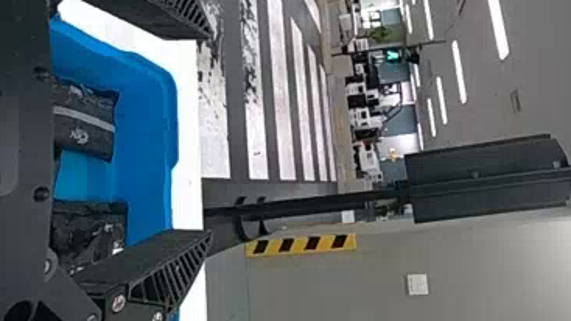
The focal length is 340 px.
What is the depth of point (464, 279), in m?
2.135
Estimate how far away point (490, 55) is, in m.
4.367
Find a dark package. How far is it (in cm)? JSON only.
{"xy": [83, 105], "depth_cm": 33.9}
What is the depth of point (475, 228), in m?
2.177
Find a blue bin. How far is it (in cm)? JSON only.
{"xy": [131, 179], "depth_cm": 40.7}
